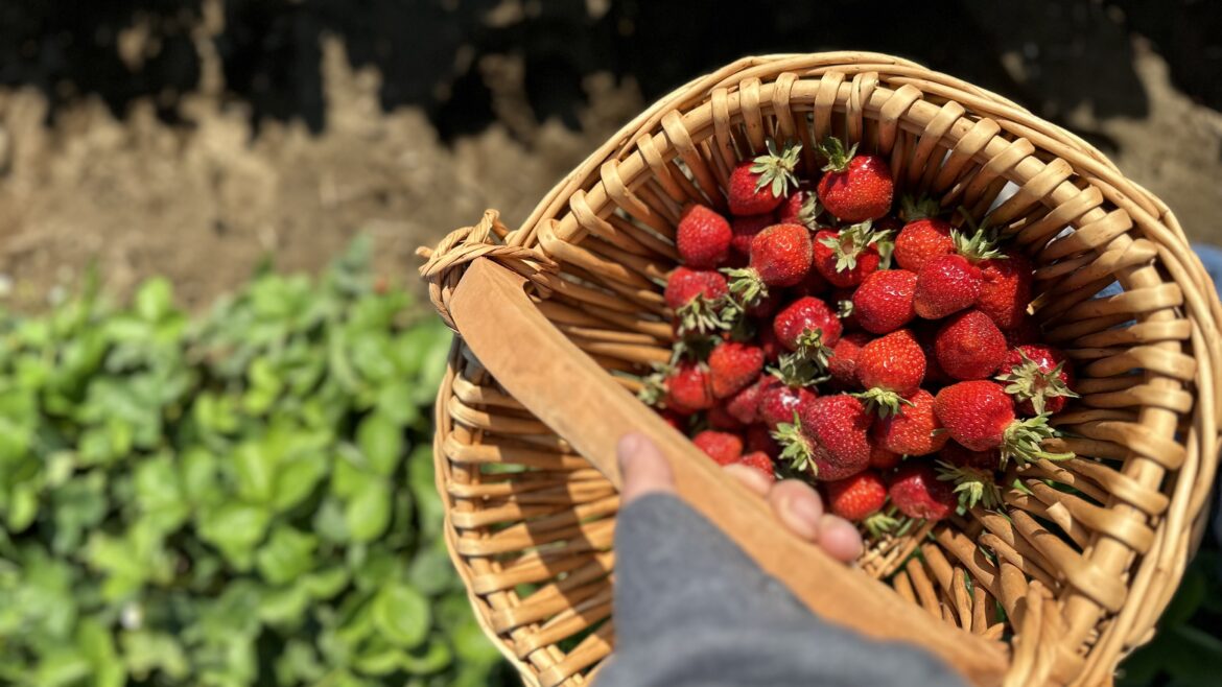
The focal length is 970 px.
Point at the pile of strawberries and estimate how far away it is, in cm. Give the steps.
Location: (854, 344)
Edge pixels: (678, 241), (1063, 457)
Size in pixels = sqrt((1063 - 678)**2 + (457 - 241)**2) = 441 px
True size ~ 17.7 cm
Distance from the camera = focal length * true size / size in pixels = 970 * 17.7 / 441 = 38.9 cm
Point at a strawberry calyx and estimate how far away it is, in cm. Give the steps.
Location: (1035, 383)
Edge pixels: (997, 376), (1077, 394)
Size in pixels = sqrt((1077 - 997)**2 + (394 - 376)**2) = 82 px
True size ~ 3.0 cm
Distance from the camera = focal length * true size / size in pixels = 970 * 3.0 / 82 = 35.5 cm
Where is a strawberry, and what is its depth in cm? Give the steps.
Location: (992, 422)
Edge pixels: (937, 394), (1071, 457)
Size in pixels = sqrt((1071 - 937)**2 + (457 - 394)**2) = 148 px
True size ~ 5.4 cm
Distance from the camera = focal length * true size / size in pixels = 970 * 5.4 / 148 = 35.4 cm
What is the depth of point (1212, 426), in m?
0.295
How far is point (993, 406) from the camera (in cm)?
35.6
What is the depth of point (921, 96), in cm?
33.8
